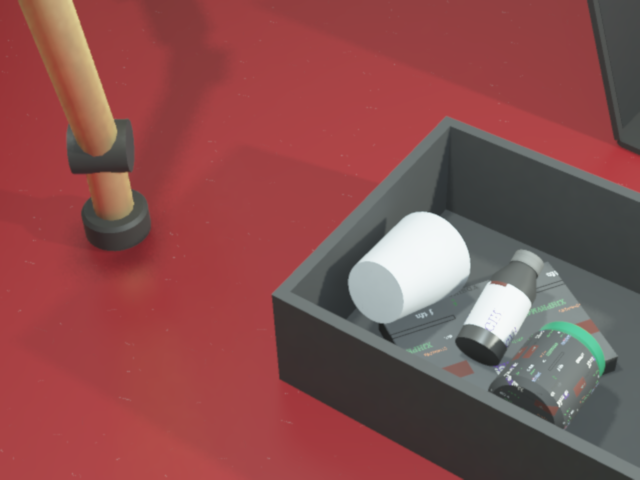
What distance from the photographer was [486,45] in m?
1.531

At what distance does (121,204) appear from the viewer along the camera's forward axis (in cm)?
126.4

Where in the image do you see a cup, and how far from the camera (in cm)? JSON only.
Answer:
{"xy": [410, 268], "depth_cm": 110.3}

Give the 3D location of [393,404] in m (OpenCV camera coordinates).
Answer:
(0.065, 0.145, 1.064)

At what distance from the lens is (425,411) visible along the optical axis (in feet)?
3.414

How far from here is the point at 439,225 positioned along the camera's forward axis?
3.755 feet

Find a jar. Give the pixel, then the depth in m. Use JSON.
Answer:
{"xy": [552, 373], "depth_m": 1.023}

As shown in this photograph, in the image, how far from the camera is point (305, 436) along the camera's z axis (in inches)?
43.71

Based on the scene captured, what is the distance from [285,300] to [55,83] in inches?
11.28

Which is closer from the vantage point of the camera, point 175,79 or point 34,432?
point 34,432

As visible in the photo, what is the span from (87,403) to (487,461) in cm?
38.3

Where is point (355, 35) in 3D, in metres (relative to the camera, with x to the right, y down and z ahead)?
(0.046, -0.264, 1.556)

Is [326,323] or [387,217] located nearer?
[326,323]

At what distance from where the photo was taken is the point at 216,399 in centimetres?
114.4

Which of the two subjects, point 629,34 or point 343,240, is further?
point 629,34

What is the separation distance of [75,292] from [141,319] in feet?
0.271

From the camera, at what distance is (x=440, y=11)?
1588 mm

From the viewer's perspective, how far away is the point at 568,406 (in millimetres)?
1019

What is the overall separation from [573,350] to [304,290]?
245mm
